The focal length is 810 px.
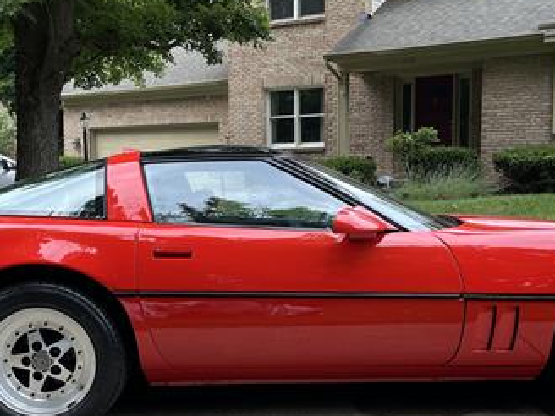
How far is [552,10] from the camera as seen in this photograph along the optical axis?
15500 mm

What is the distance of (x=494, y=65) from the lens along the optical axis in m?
16.3

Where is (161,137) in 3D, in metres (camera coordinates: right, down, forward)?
(-3.34, -2.01, 23.86)

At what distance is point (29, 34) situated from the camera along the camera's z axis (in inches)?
425

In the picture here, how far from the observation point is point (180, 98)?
75.6 feet

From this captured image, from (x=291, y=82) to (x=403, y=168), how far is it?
3953mm

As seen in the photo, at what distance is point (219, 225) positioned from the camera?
379 cm

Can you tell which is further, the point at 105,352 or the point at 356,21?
the point at 356,21

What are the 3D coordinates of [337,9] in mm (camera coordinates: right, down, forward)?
(1389, -4514, 18792)

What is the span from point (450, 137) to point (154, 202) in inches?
583

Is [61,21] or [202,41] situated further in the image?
[202,41]

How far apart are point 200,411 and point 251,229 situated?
103 cm

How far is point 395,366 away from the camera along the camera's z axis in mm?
3692

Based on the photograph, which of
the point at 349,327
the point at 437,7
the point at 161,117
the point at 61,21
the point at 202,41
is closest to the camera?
the point at 349,327

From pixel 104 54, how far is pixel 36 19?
2698mm

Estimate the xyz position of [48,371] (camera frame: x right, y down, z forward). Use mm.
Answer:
(-1043, 747, 3692)

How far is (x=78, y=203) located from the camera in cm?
393

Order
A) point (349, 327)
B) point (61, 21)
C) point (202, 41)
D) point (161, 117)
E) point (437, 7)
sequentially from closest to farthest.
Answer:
point (349, 327) < point (61, 21) < point (202, 41) < point (437, 7) < point (161, 117)

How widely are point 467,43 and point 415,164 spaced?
8.36 feet

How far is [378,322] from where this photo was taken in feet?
11.9

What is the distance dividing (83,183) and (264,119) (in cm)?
1608

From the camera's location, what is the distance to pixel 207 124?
22.6 metres

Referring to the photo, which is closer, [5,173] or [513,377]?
[513,377]
